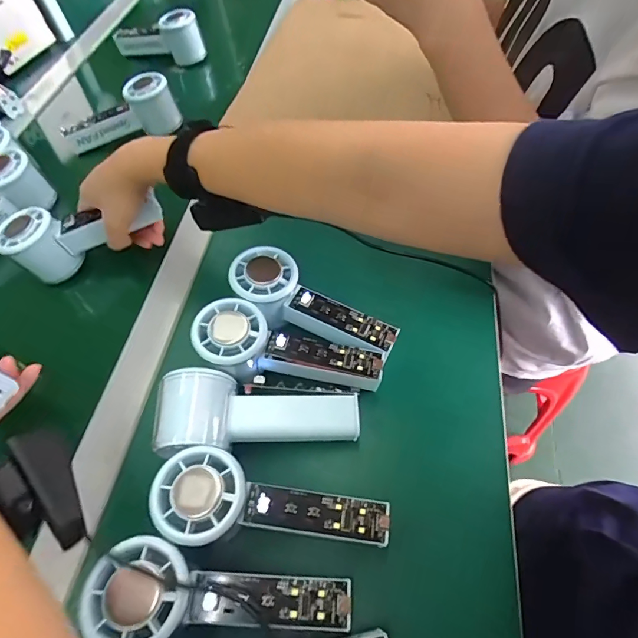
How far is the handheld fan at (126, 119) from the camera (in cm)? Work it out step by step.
Edge pixels: (67, 142), (172, 96)
True size ≈ 15.1 cm
Apparent size = sqrt((172 - 67)^2 + (142 - 96)^2) = 115 px
Focal length ≈ 410 px
Distance = focal length * true size / apparent size = 410 * 15.1 / 115 = 53.8 cm
